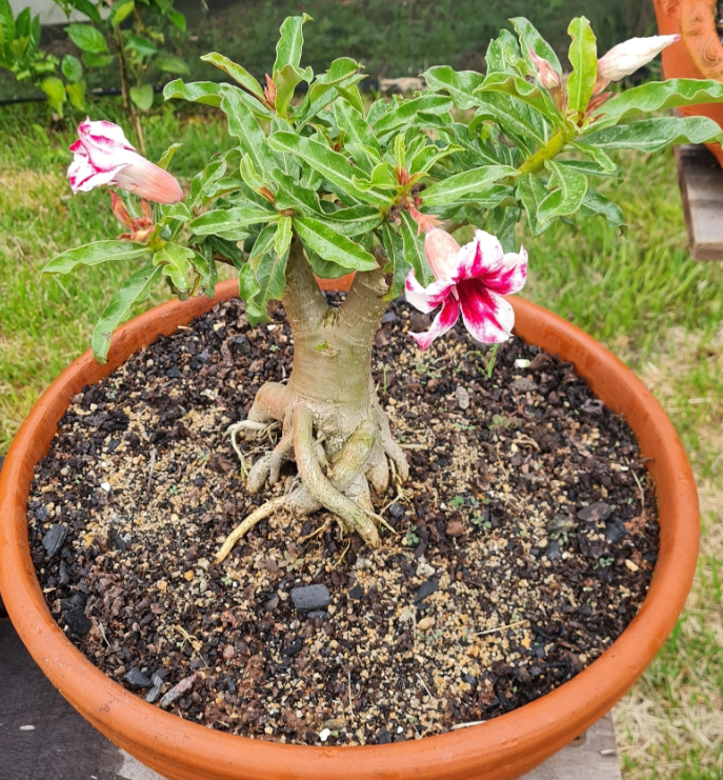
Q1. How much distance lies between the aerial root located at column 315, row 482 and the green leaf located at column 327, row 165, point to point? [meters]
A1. 0.217

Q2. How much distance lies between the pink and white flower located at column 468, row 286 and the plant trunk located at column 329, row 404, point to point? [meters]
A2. 0.192

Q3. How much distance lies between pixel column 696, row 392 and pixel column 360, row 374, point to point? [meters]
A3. 0.423

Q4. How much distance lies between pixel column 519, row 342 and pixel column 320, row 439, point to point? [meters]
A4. 0.206

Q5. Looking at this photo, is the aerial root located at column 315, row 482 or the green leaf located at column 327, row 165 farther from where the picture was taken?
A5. aerial root

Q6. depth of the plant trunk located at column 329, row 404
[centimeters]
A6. 71.7

